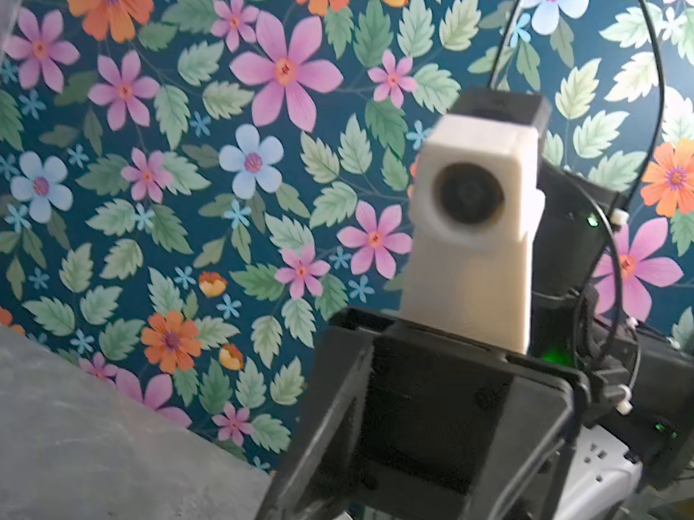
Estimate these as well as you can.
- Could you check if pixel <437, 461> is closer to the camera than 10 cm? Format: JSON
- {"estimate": false}
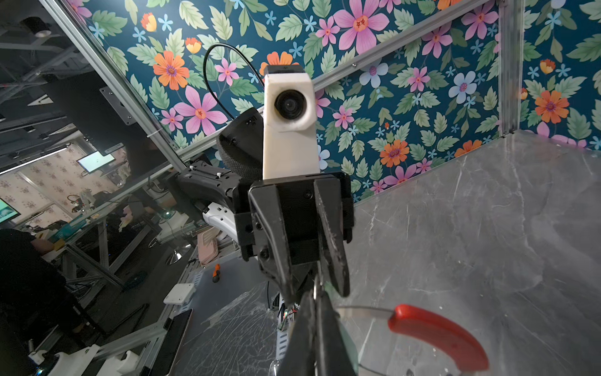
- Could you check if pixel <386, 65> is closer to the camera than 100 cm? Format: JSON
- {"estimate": true}
